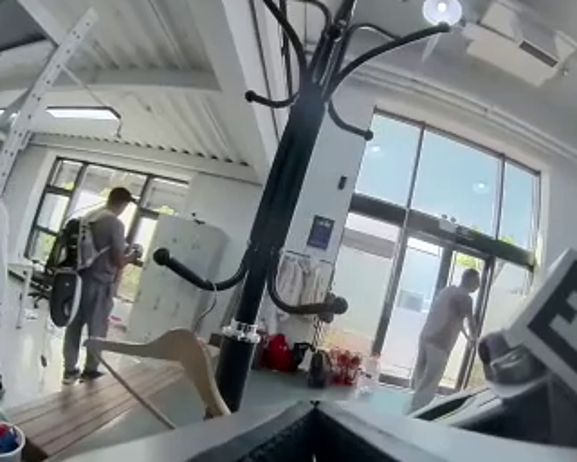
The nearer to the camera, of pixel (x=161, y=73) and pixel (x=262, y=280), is pixel (x=262, y=280).
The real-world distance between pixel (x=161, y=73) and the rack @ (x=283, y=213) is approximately 2.85 m.
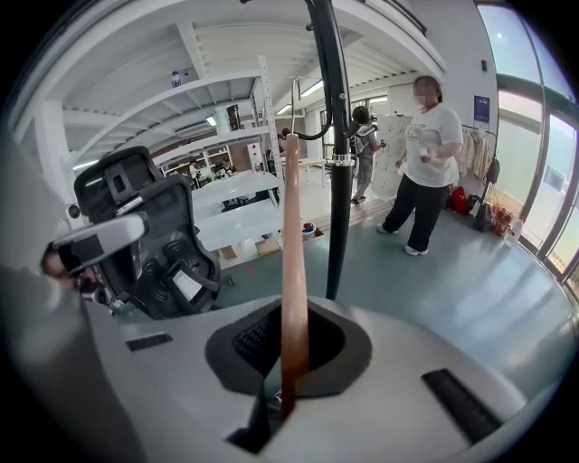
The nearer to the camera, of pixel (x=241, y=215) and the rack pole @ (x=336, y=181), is the rack pole @ (x=336, y=181).
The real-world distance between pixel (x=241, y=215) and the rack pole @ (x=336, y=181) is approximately 1.37 m.
